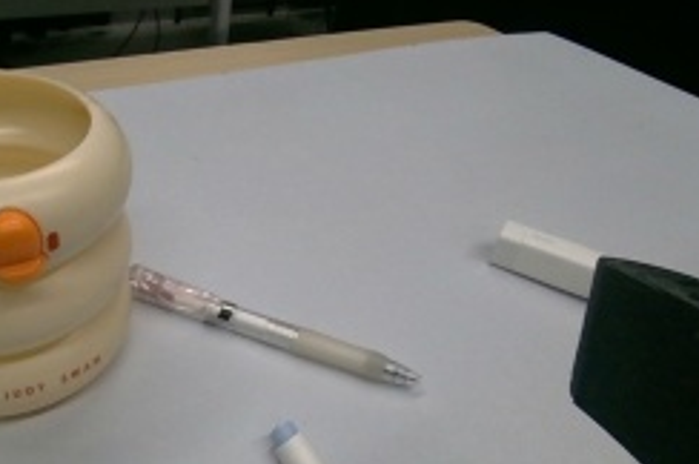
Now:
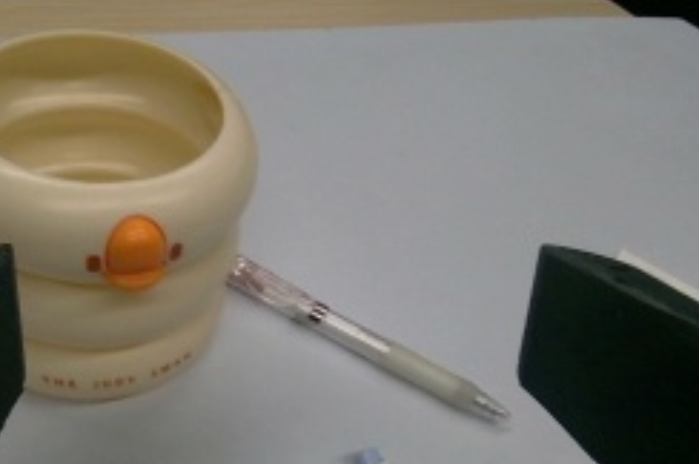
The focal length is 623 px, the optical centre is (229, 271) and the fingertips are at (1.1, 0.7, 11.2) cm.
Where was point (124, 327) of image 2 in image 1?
[21, 330]
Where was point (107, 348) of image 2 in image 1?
[11, 355]
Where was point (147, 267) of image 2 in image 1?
[25, 257]
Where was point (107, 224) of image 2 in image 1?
out of view
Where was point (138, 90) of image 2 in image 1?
[19, 122]
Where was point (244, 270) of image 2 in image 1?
[152, 282]
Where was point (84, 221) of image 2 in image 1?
out of view
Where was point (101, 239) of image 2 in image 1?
out of view
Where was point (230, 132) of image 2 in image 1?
[98, 134]
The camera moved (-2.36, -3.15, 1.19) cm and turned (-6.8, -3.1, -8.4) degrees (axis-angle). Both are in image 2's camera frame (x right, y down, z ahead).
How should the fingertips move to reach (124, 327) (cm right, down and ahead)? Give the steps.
Same point in image 1: (21, 330)
Lens distortion: small
Corrected for the turn = (21, 330) rotated by (6.8, 3.1, 8.4) degrees = (57, 228)
Shift in y = 228 - 327 = -99 px
Pixels from centre = 228 - 271 = -43 px
Depth = (focal length · move down - pixels from centre · move ahead) / shift = (623 · (-3.15) - (-43) · 1.19) / (-99) = (-1962.45 - (-51.17)) / (-99) = -1911.28 / (-99) = 19.3 cm
Right of the camera = (x - centre x) · depth / focal length = (124 - 229) · 19.3 / 623 = -3.3 cm
Down from the camera = (y - centre y) · depth / focal length = (327 - 271) · 19.3 / 623 = 1.7 cm
Offset = (right, down, depth) - fingertips = (-3.3, 1.7, 19.3) - (1.1, 0.7, 11.2) = (-4.4, 1.0, 8.1) cm
Would closing now pinch that exact spot? no
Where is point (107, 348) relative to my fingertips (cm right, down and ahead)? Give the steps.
Same point in image 1: (11, 355)
Lens distortion: small
Corrected for the turn = (11, 355) rotated by (6.8, 3.1, 8.4) degrees = (45, 251)
Shift in y = 251 - 348 = -97 px
Pixels from centre = 251 - 271 = -20 px
Depth = (focal length · move down - pixels from centre · move ahead) / shift = (623 · (-3.15) - (-20) · 1.19) / (-97) = (-1962.45 - (-23.8)) / (-97) = -1938.65 / (-97) = 20.0 cm
Right of the camera = (x - centre x) · depth / focal length = (107 - 229) · 20.0 / 623 = -3.9 cm
Down from the camera = (y - centre y) · depth / focal length = (348 - 271) · 20.0 / 623 = 2.5 cm
Offset = (right, down, depth) - fingertips = (-3.9, 2.5, 20.0) - (1.1, 0.7, 11.2) = (-5.0, 1.8, 8.8) cm
Would closing now pinch that exact spot? no
